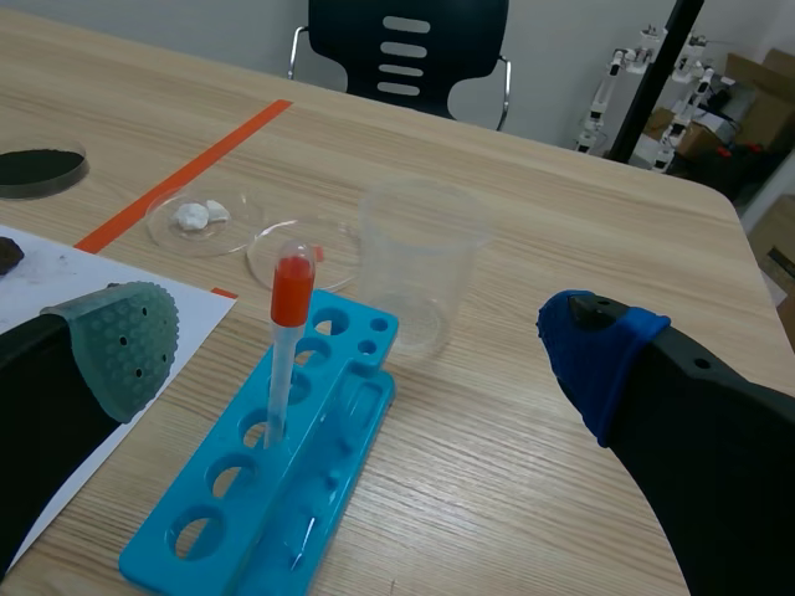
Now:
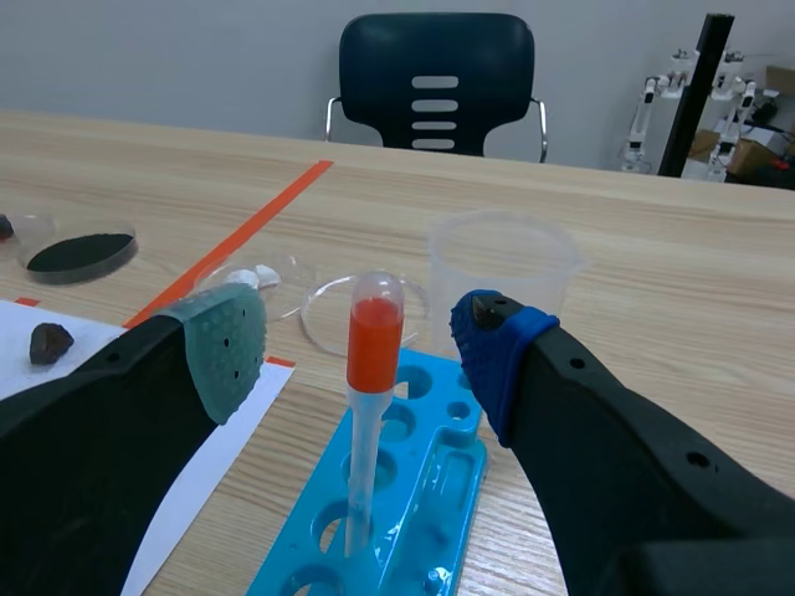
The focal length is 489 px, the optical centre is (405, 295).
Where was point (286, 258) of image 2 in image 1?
[237, 196]
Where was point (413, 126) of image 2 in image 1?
[379, 67]
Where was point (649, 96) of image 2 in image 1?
[614, 68]
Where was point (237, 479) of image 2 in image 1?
[178, 391]
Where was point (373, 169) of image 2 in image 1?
[330, 115]
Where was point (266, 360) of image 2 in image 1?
[211, 291]
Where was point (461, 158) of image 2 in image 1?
[417, 114]
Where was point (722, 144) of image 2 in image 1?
[674, 125]
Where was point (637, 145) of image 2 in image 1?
[597, 116]
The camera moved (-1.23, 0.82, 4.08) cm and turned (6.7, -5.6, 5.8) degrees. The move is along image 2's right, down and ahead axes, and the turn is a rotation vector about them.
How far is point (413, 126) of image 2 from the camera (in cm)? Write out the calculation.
Match in image 1: (379, 67)
Lens distortion: small
Without the rotation = (379, 67) rotated by (-6.7, 5.6, -5.8) degrees = (408, 135)
Disparity in y = 135 - 126 = 9 px, too small to triangulate
Estimated depth ≈ 121.6 cm
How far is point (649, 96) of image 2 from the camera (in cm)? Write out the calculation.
Match in image 1: (614, 68)
Lens distortion: small
Without the rotation = (614, 68) rotated by (-6.7, 5.6, -5.8) degrees = (639, 104)
Disparity in x = 639 - 649 = -10 px
Pixels from centre = 639 - 405 = 234 px
Depth = (focal length · move right - pixels from centre · move ahead) / disparity = (489 · (-1.23) - 234 · 4.08) / (-10) = (-601.47 - 954.72) / (-10) = -1556.19 / (-10) = 155.6 cm
